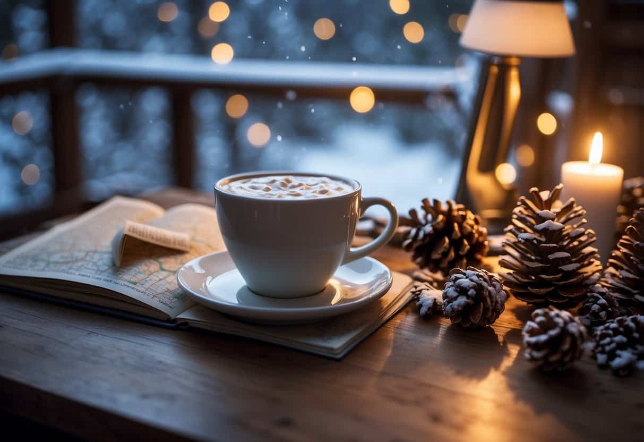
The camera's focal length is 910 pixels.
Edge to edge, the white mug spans 0.086 m.
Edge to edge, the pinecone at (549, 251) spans 0.071 m.
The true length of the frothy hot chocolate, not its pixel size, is 0.096 m.
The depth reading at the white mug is 0.625 m.
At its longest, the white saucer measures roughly 0.147 m.
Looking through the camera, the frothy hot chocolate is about 0.668 m away.
